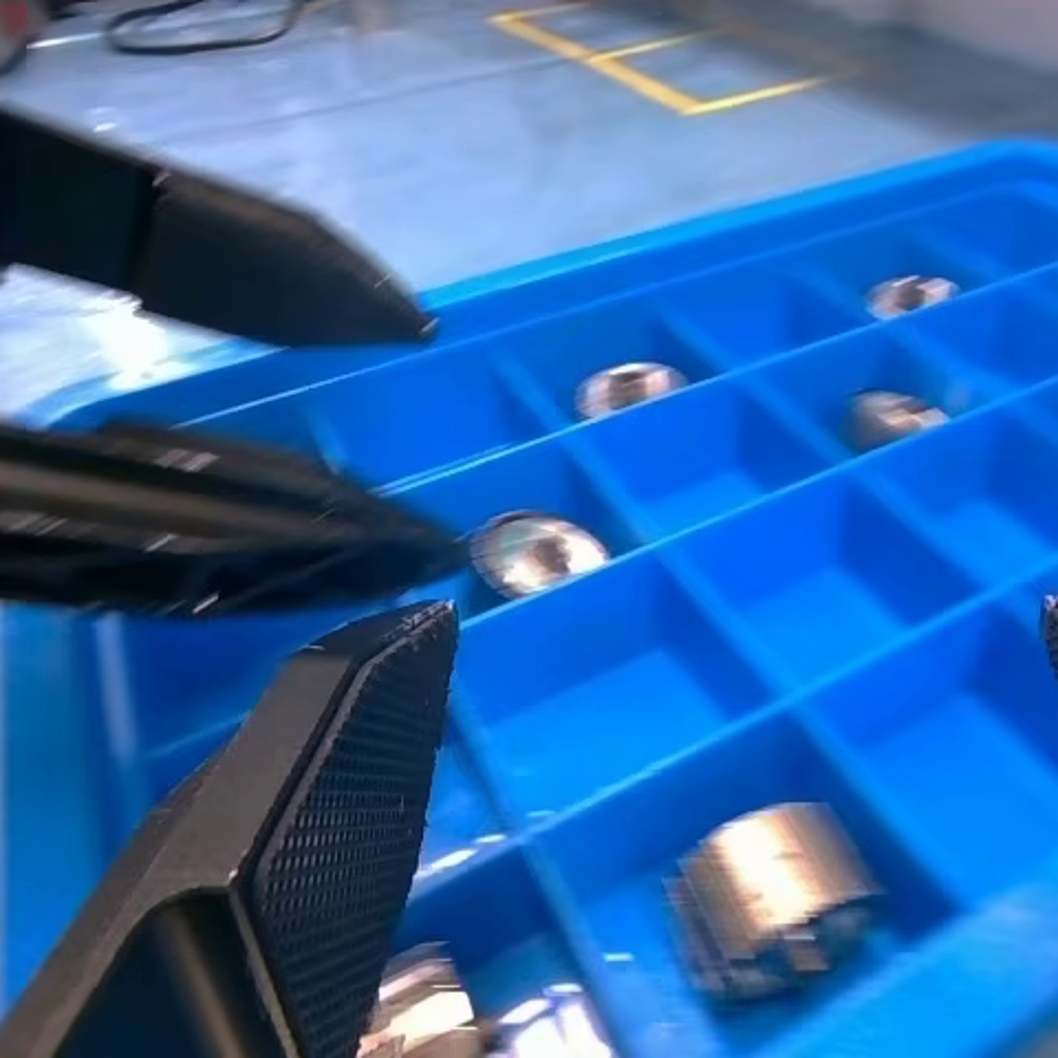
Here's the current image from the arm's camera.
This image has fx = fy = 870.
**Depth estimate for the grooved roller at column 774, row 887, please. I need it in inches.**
5.8 inches

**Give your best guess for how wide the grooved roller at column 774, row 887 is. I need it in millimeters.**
36 millimeters

